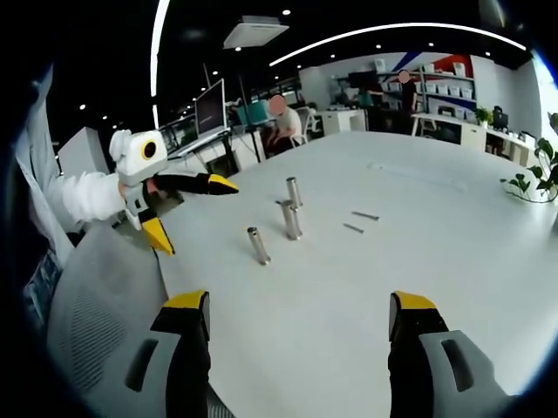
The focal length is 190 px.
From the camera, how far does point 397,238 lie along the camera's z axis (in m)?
0.251

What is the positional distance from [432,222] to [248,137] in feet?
7.105

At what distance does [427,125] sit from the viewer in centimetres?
288.9

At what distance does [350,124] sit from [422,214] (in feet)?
12.818

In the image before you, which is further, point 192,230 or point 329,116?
point 329,116

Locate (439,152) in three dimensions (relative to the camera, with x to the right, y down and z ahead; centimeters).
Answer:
(60.2, -24.4, 53.5)

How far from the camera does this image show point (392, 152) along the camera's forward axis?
59.0 centimetres

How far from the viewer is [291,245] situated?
29.2cm

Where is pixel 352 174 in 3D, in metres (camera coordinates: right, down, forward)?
(0.171, -0.106, 0.479)

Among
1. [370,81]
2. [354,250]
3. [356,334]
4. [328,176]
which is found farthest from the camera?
[370,81]

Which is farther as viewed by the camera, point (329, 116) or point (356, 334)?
point (329, 116)

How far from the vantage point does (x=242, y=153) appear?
2.149 m

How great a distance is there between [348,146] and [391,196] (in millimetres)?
456

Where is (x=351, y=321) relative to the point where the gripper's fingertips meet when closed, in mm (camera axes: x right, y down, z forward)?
(62, 54, 40)

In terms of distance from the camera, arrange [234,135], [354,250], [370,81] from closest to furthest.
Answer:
[354,250] < [234,135] < [370,81]

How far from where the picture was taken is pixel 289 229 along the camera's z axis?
29.3cm

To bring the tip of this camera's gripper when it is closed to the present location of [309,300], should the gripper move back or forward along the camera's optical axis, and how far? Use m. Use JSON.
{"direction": "forward", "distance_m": 0.076}

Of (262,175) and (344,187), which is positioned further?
(262,175)

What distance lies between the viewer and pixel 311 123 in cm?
349.9

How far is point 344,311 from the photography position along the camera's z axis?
0.179 m

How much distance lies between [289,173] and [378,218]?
0.343 meters

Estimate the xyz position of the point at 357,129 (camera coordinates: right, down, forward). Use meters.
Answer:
(1.474, -1.829, 3.549)

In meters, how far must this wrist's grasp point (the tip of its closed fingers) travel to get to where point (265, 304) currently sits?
0.102

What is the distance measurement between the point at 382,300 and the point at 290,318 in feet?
0.348

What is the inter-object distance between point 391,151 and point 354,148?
154mm

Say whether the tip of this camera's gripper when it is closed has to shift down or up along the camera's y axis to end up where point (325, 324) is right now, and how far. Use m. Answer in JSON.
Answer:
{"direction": "down", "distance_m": 0.057}

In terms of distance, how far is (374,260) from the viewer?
228 mm
